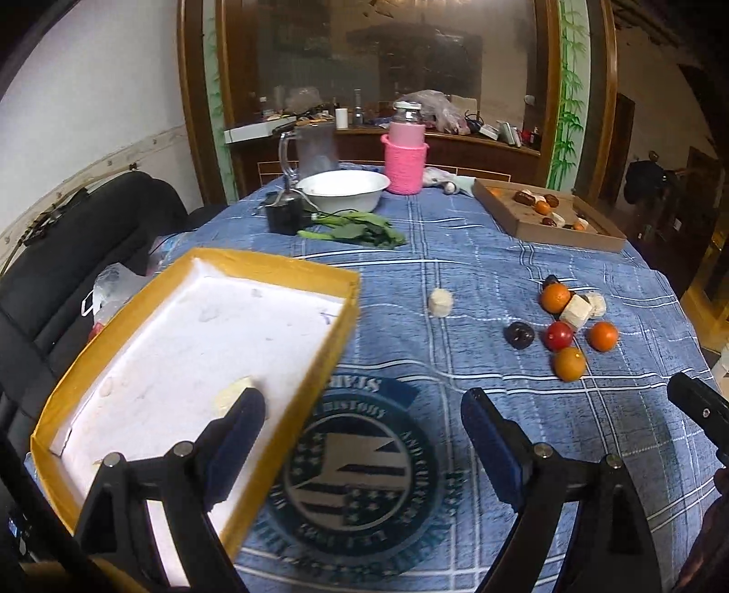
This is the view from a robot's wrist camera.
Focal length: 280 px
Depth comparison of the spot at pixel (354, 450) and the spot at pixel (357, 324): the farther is the spot at pixel (357, 324).
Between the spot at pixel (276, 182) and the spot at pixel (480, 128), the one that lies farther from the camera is the spot at pixel (480, 128).
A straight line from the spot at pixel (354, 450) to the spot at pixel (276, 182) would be 60.2cm long.
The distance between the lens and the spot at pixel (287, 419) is 15.1cm.
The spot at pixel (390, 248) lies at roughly 35.4cm from the camera.
